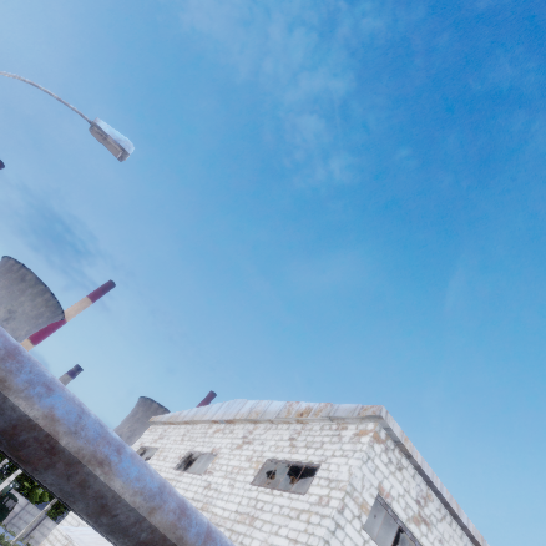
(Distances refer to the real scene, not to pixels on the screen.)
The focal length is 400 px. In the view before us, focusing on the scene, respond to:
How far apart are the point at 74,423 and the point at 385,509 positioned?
10432 mm

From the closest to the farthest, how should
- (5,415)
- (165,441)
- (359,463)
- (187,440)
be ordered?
(5,415), (359,463), (187,440), (165,441)

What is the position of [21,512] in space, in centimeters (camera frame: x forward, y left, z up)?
(5513, 3355, -3276)

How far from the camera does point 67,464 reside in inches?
120

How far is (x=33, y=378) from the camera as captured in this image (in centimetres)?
311

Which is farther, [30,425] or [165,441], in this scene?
[165,441]

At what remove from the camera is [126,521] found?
123 inches

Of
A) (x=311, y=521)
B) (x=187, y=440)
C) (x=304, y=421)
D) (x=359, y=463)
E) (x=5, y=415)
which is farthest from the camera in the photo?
(x=187, y=440)

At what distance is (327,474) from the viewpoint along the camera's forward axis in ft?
35.4

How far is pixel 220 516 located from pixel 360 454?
535 centimetres

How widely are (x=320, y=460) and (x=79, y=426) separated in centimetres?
991

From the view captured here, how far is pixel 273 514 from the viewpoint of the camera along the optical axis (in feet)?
35.7

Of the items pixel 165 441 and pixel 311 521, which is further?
pixel 165 441

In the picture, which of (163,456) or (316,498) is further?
(163,456)

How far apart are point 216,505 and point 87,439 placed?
12.0m

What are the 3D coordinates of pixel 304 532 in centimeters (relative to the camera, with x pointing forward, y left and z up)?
(951, -83, -661)

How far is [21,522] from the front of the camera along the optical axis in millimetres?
54783

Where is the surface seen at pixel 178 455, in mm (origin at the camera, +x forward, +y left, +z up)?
(18673, 4334, -8702)

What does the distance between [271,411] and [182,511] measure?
41.8ft

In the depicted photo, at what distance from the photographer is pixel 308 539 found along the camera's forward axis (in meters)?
9.26

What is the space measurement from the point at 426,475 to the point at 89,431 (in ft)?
37.5

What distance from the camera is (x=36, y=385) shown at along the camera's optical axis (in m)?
3.10

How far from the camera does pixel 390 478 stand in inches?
427
